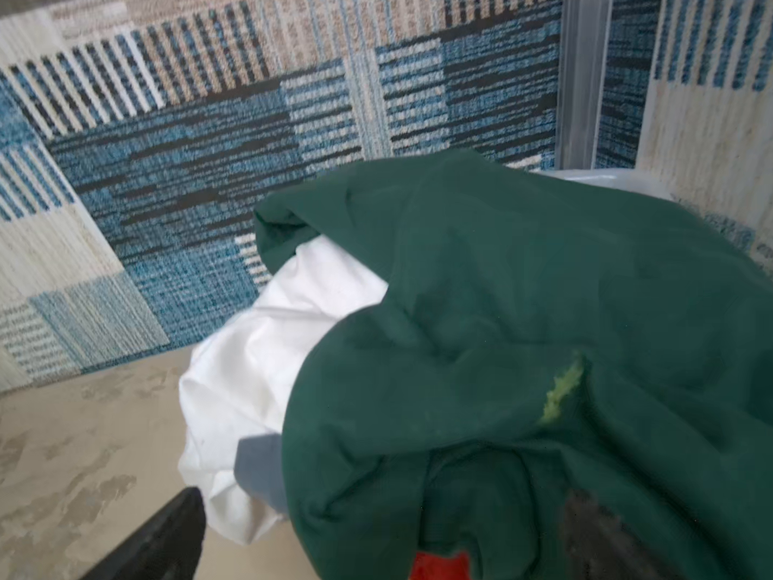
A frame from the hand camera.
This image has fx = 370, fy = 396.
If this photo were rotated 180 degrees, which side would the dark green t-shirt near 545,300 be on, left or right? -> left
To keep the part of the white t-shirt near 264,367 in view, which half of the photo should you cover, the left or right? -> right
